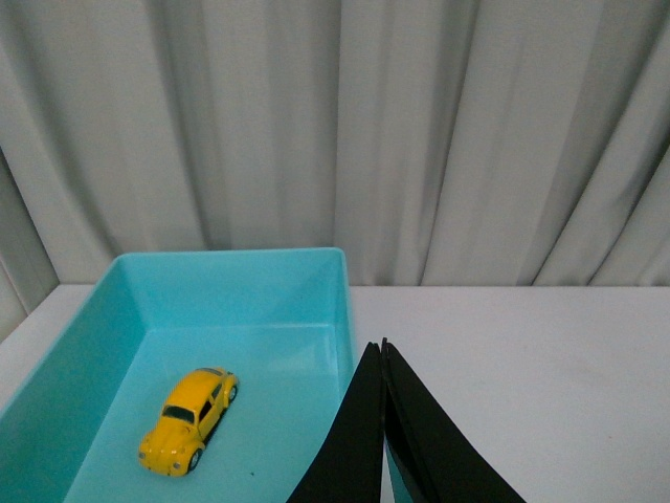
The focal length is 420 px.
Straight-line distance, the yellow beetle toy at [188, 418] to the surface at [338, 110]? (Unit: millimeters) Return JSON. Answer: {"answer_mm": 310}
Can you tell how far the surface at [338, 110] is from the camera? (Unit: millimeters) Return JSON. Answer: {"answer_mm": 410}
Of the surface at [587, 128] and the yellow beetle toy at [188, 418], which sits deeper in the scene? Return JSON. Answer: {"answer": "surface at [587, 128]"}
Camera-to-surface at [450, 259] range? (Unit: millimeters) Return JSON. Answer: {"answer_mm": 527}
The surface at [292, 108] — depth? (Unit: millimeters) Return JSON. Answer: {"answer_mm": 419}
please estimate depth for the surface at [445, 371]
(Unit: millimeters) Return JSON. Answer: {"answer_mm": 438}
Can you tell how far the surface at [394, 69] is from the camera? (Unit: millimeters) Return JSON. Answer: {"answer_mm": 390}
